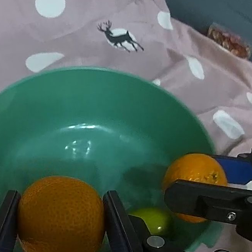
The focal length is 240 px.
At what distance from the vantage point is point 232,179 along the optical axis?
6.11 inches

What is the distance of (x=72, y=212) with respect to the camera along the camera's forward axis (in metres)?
0.091

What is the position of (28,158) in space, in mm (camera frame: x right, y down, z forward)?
(-100, 33, 225)

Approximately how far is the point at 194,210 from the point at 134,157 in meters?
0.151

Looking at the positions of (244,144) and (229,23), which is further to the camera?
(229,23)

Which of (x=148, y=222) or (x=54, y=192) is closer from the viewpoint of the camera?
(x=54, y=192)

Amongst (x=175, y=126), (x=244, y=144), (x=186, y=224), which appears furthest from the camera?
(x=244, y=144)

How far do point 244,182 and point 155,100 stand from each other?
127mm

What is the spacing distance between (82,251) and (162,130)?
0.180 m

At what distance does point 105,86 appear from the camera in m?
0.252

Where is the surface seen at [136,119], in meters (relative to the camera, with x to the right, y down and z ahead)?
(0.012, -0.007, 0.268)

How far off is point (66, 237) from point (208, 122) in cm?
32.7

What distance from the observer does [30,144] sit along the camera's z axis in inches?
9.14

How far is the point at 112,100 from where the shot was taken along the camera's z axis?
26.1 centimetres

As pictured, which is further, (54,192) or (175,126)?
(175,126)

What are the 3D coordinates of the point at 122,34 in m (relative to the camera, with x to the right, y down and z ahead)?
(0.000, -0.204, 0.502)

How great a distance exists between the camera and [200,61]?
554mm

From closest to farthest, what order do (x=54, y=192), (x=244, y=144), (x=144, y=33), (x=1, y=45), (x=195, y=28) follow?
(x=54, y=192), (x=244, y=144), (x=1, y=45), (x=144, y=33), (x=195, y=28)

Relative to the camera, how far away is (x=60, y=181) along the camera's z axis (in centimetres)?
10.2

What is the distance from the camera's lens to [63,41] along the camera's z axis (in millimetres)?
435

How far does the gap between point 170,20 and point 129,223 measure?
60.7 centimetres

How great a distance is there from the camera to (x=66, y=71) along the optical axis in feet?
0.765

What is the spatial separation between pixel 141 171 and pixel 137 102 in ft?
0.243
